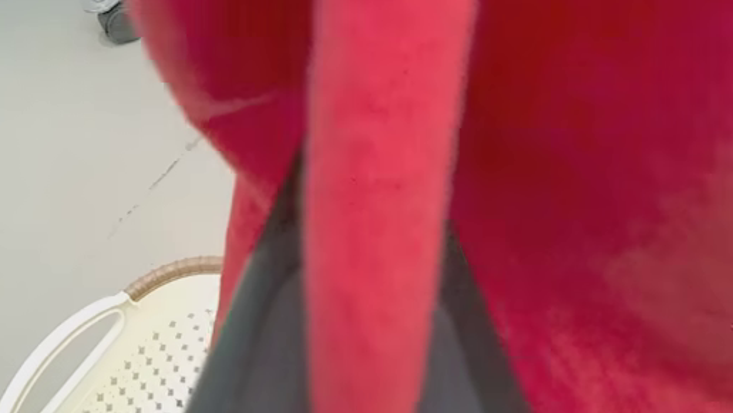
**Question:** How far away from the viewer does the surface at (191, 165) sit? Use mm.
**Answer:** around 720 mm

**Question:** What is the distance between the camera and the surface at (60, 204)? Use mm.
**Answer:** around 703 mm

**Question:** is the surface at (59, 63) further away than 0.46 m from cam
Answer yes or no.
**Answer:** yes

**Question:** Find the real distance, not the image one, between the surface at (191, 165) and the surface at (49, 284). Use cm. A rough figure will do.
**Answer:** around 17 cm

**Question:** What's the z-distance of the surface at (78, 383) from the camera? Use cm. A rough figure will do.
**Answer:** around 45 cm

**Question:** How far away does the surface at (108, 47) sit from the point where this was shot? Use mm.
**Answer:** around 840 mm

